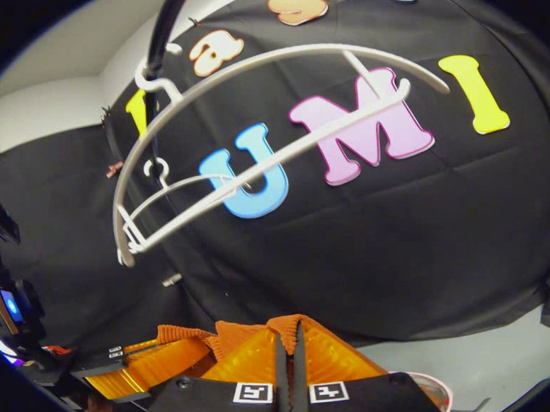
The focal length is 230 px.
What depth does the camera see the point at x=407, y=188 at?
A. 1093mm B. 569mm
B
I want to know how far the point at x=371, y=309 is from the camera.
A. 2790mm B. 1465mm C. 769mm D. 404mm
C
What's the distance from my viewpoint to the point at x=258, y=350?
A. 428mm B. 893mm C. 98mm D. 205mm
C
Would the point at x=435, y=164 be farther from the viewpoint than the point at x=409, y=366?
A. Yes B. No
B
